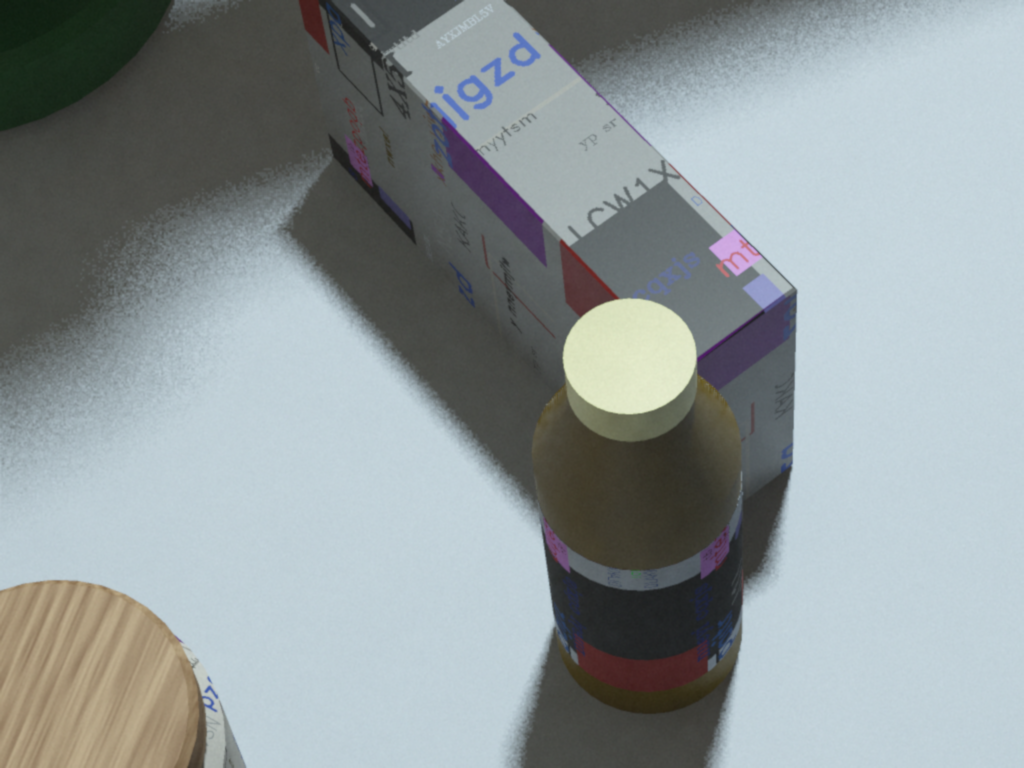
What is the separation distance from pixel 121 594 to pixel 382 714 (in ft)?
0.447

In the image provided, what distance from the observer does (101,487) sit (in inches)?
32.43

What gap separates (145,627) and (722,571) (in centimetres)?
14.9

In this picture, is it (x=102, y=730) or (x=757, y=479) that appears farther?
(x=757, y=479)

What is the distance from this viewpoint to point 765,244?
0.847 meters

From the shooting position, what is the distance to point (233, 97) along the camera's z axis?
34.89 inches

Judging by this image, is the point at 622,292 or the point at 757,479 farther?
the point at 757,479

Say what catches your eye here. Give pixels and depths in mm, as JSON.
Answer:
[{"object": "box", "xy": [547, 198], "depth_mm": 747}]

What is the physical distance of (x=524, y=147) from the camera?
2.479 ft

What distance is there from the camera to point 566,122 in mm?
758

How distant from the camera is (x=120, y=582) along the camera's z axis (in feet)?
2.653

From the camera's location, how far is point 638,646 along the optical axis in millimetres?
741

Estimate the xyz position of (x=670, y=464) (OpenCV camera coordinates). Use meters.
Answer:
(0.036, 0.019, 0.677)

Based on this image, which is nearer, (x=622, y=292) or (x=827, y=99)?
(x=622, y=292)

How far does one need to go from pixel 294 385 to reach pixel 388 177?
0.213 ft

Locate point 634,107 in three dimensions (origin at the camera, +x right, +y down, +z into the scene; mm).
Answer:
(36, -82, 874)

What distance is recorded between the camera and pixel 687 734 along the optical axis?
775mm

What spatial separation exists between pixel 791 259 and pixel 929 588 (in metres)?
0.110
